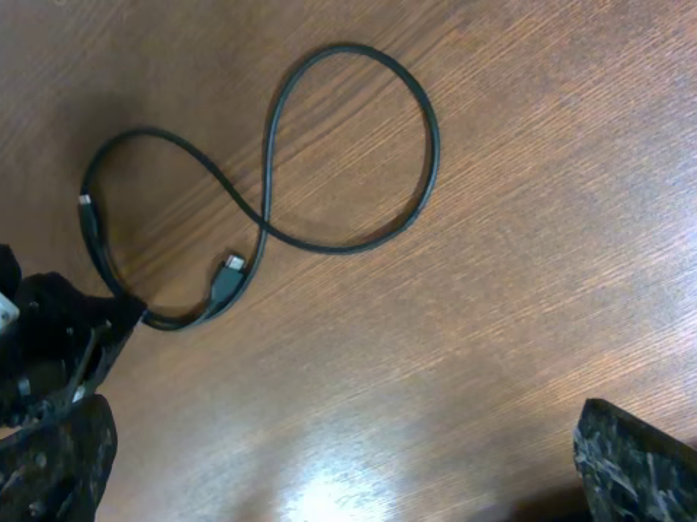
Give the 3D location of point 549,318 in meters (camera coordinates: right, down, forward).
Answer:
(0.132, 0.038, 0.310)

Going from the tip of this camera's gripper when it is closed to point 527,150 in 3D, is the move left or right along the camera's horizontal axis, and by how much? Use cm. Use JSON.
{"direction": "right", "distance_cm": 11.1}

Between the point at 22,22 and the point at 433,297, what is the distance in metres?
0.41

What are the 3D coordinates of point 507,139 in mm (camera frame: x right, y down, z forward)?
(99, -76, 293)

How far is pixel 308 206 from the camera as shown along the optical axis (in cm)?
34.6

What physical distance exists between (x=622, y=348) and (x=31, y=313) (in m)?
0.39

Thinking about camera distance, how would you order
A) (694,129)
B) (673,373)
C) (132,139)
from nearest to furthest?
(694,129), (673,373), (132,139)

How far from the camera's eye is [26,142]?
1.377ft

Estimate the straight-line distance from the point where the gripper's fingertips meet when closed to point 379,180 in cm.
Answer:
24.8

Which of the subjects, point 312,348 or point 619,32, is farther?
point 312,348

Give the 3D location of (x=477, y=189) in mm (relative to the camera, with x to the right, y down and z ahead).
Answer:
(83, -47, 306)

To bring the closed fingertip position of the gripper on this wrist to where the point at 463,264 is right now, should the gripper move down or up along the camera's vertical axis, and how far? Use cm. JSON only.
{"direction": "up", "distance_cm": 3.2}

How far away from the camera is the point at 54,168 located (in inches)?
16.41

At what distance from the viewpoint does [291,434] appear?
402mm

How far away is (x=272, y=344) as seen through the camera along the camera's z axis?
0.39 metres

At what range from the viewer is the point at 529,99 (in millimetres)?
283

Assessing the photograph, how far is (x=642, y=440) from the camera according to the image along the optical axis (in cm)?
7.6

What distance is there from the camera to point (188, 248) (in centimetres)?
38.9

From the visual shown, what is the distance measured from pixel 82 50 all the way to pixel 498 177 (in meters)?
0.34

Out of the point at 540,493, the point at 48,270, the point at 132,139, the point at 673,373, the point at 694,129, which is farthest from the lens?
the point at 48,270

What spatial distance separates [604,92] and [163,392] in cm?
42.3

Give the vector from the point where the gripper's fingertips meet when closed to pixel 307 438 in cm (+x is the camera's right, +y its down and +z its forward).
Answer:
(-3.4, 11.6, 30.3)

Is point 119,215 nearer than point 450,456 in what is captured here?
No

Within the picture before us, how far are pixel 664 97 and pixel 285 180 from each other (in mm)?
241

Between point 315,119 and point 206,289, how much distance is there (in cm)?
16.8

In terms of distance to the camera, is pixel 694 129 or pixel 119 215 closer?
pixel 694 129

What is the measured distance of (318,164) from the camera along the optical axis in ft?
1.10
